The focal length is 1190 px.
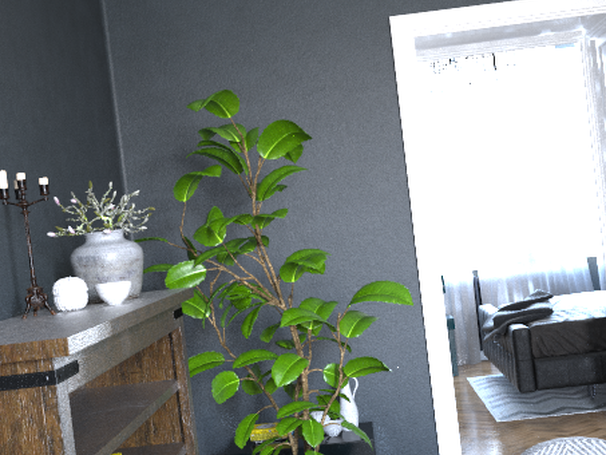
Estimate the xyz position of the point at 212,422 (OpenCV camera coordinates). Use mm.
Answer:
(-440, 941, 5707)

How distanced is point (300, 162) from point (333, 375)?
1355mm

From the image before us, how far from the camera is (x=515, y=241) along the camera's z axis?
33.2ft

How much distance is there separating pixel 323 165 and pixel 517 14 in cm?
115

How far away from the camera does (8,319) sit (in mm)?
3530

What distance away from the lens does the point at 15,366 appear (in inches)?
98.5

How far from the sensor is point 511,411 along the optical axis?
25.0ft

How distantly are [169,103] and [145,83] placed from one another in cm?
15

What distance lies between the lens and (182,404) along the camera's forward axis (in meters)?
4.25

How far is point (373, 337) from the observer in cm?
567

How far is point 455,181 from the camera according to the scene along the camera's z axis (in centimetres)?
1015

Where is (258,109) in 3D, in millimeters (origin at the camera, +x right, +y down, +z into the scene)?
(-211, -565, 5687)

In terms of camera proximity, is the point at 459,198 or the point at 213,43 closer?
the point at 213,43

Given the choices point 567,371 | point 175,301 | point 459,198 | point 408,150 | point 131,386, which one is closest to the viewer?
point 175,301

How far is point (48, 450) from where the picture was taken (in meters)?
2.50

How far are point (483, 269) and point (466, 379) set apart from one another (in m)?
1.22

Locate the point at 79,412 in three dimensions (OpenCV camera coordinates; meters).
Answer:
(-0.70, 0.58, 3.69)

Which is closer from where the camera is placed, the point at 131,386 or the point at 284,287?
the point at 131,386

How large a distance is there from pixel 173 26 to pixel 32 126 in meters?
1.66

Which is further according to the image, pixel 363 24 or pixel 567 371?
pixel 567 371

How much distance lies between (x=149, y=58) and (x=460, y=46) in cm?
182

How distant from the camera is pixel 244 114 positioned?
5.69 metres

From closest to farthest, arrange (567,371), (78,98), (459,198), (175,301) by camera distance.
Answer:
(175,301) < (78,98) < (567,371) < (459,198)
